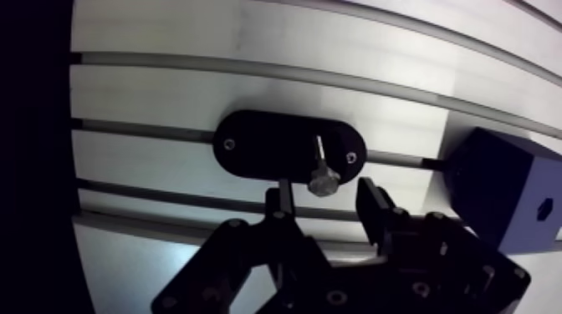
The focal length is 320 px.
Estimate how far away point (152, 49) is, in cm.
19.5
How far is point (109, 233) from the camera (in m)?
0.228
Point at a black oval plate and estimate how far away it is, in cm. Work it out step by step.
Location: (250, 149)
Edges: (212, 140), (366, 156)
Size in pixels = sqrt((366 - 212)^2 + (156 - 140)^2) = 155 px
Real size: about 10.4 cm
Depth = focal length * real size / size in pixels = 320 * 10.4 / 155 = 21.5 cm
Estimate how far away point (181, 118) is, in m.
0.212
